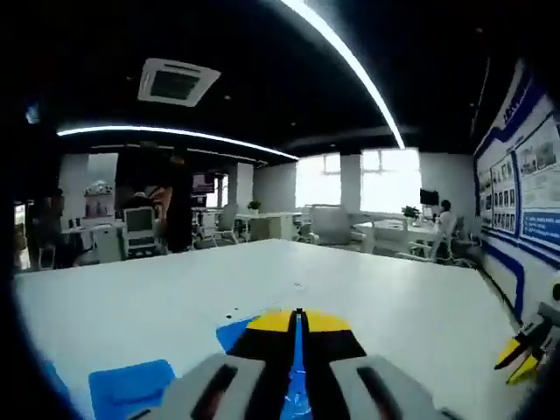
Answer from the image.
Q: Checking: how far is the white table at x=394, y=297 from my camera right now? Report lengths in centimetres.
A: 40.0 cm.
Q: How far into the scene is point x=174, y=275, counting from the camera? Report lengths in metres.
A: 0.503 m.
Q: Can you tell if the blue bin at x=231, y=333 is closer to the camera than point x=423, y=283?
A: Yes.
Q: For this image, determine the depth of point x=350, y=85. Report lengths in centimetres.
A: 189.2 cm.
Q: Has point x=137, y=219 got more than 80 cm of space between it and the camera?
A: Yes.
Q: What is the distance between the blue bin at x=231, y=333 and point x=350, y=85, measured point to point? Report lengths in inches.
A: 111.2 in.
